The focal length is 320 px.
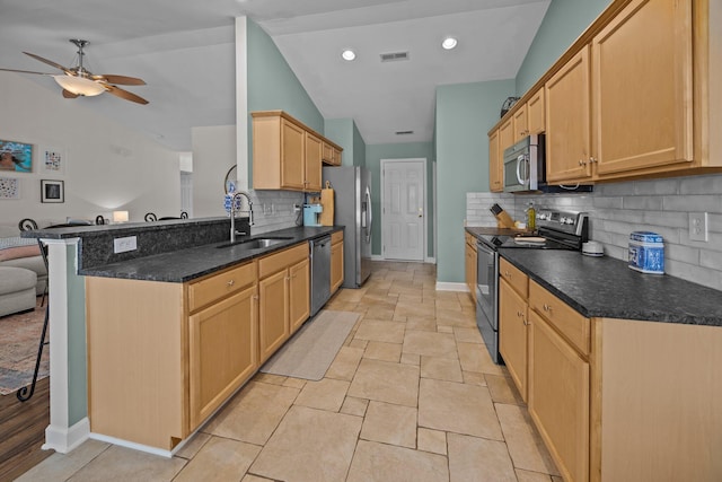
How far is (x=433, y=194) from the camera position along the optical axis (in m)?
6.68

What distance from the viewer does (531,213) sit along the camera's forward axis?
3.34m

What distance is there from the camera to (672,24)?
3.72 feet

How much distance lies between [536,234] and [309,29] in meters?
3.45

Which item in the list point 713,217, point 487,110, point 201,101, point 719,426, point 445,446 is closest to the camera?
point 719,426

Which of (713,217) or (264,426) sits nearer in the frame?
(713,217)

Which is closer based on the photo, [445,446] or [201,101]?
[445,446]

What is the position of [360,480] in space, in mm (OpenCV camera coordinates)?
(-3, 1066, 1422)

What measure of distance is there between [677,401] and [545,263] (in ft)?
2.89

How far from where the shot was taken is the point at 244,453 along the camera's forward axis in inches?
62.2

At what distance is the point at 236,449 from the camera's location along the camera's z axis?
1603 mm

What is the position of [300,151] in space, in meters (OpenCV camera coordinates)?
(-0.72, -1.06, 3.81)

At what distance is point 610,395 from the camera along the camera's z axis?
1.05 meters

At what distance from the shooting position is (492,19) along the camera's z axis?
3572 mm

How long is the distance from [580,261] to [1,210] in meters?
7.18

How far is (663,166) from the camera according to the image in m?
1.22

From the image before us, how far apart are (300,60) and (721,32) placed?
423 cm

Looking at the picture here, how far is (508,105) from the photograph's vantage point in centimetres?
405

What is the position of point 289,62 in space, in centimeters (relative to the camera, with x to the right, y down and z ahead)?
(-97, -242, 432)

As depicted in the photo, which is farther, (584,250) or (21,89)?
(21,89)

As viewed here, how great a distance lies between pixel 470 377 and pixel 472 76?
3890 millimetres

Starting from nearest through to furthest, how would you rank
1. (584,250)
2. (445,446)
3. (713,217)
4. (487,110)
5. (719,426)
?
1. (719,426)
2. (713,217)
3. (445,446)
4. (584,250)
5. (487,110)

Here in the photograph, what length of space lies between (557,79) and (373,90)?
3250 mm
